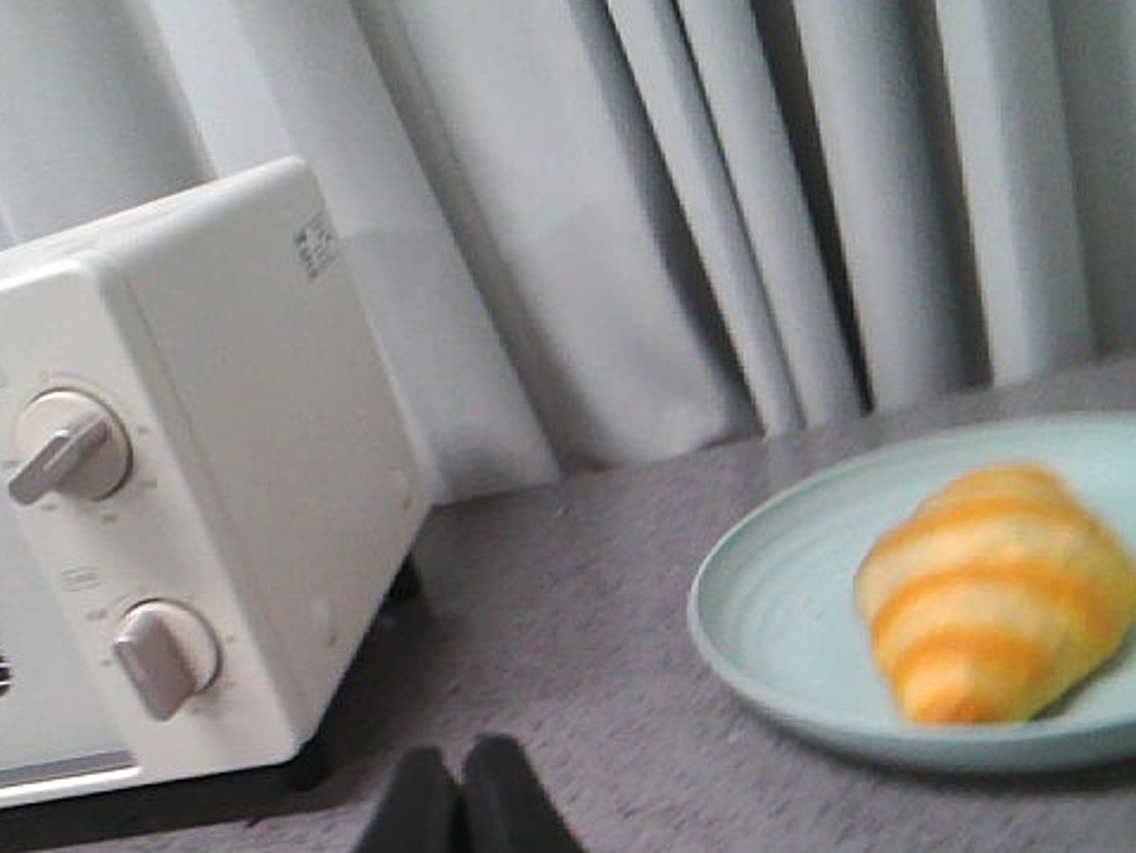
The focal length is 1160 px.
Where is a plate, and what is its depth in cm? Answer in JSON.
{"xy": [775, 626], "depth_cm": 43.5}
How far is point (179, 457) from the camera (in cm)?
36.9
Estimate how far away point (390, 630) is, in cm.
54.6
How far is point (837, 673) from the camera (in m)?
0.39
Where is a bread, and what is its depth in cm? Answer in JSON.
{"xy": [1001, 595], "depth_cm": 34.0}
